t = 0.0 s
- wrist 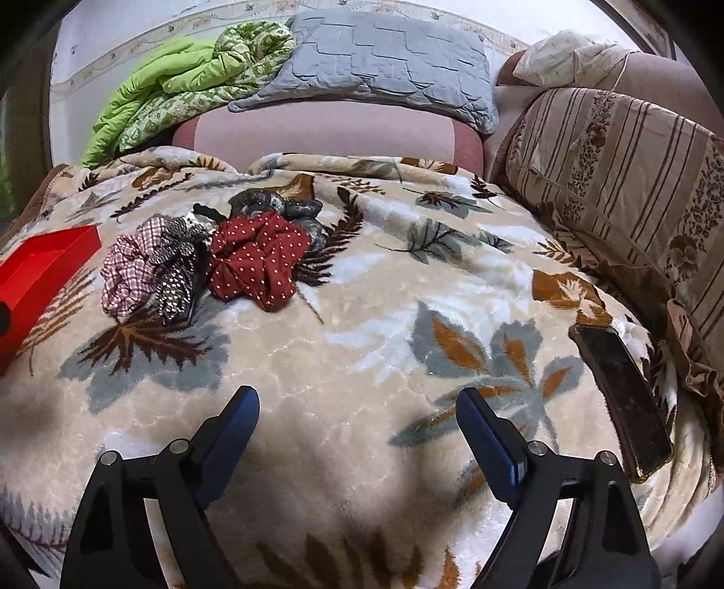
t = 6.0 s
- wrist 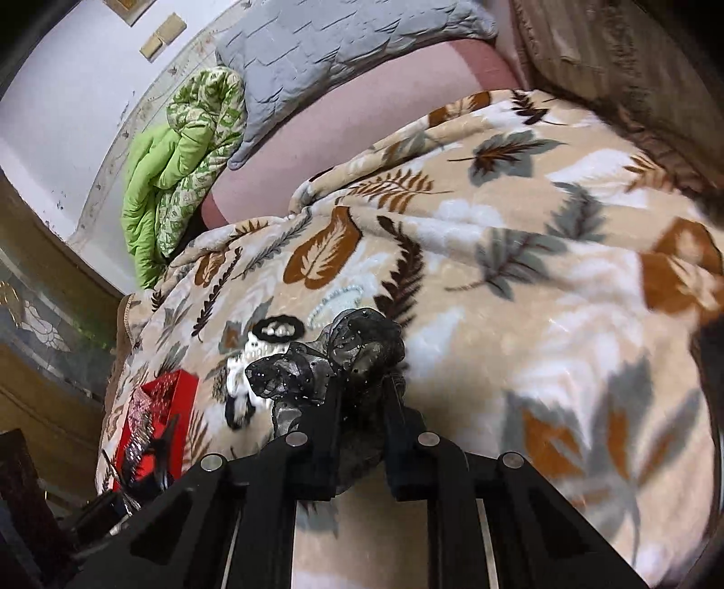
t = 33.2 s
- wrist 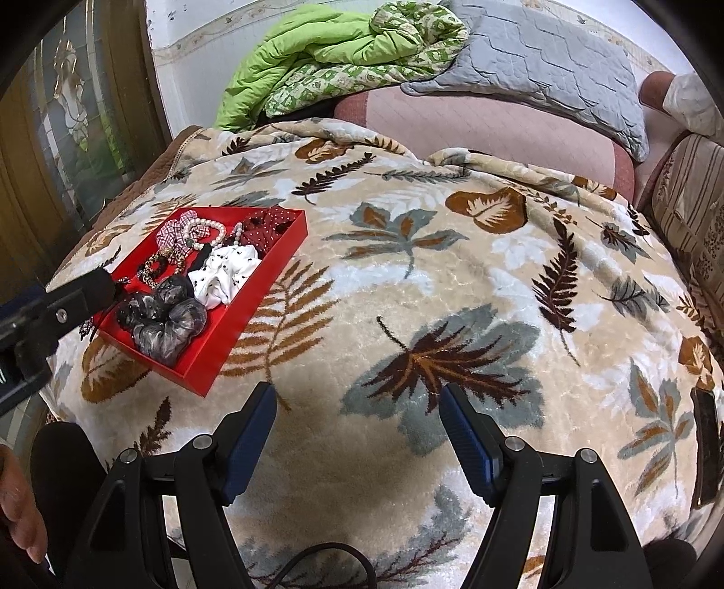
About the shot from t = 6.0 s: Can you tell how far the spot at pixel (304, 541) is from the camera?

15.8 cm.

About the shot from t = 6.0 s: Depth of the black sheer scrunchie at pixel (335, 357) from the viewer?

12.6 cm.

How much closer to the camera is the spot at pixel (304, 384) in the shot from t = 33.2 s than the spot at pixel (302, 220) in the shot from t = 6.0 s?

27.6 cm.

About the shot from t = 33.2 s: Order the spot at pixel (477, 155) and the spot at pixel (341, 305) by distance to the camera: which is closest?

The spot at pixel (341, 305).

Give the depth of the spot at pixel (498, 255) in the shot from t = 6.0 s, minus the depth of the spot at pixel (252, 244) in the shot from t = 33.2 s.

-8.9 cm.

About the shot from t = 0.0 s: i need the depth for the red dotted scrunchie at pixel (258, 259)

17.8 cm.

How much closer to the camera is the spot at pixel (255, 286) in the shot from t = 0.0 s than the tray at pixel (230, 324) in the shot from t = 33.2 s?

4.3 cm.

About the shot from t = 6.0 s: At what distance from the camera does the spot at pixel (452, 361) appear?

18.8 cm.

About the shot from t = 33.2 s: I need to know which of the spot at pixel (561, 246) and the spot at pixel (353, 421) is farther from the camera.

The spot at pixel (561, 246).

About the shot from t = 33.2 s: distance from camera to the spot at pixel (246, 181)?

48.0 cm.

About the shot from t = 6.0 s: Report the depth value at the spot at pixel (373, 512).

15.1 cm.

